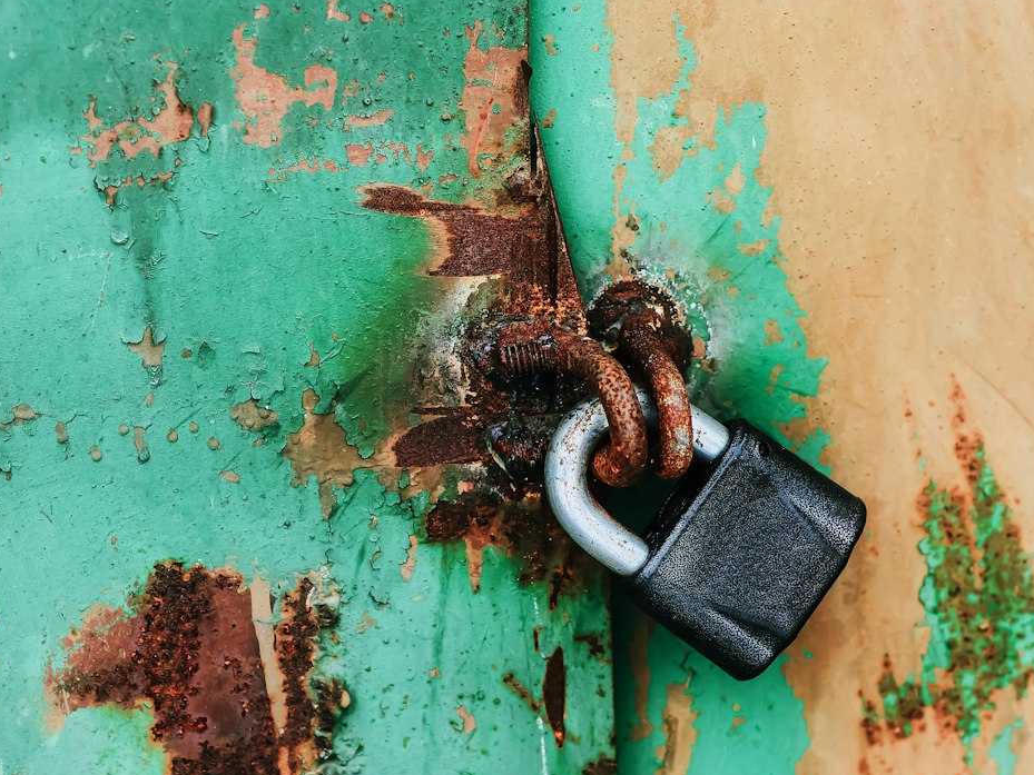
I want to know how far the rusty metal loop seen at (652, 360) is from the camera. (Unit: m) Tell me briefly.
That's 0.281 m.
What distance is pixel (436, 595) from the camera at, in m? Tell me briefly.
About 0.303 m.
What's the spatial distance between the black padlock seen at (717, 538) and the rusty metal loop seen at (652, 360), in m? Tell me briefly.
My estimate is 0.044 m.
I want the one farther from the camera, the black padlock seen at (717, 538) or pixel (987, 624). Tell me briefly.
Pixel (987, 624) is further away.
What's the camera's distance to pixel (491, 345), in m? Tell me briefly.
The camera is 0.297 m from pixel (491, 345).
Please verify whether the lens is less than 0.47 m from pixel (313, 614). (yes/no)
yes
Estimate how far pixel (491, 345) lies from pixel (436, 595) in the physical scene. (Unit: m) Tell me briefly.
It's about 0.063 m.
